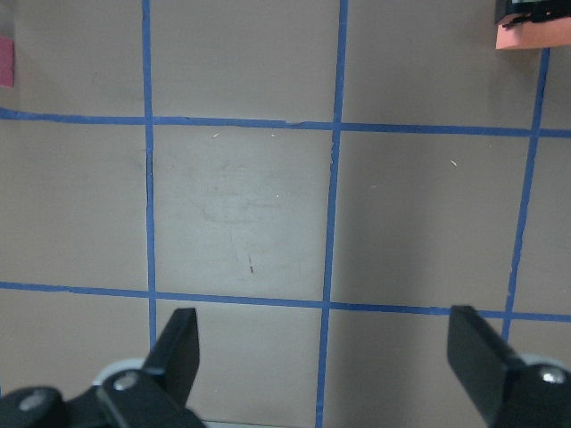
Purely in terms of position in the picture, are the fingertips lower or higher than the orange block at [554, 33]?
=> lower
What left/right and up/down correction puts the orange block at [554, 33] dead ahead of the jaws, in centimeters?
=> 25.2 centimeters to the right, 16.4 centimeters up
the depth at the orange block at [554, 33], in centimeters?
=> 42.9 centimeters
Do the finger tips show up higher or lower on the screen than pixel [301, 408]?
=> higher
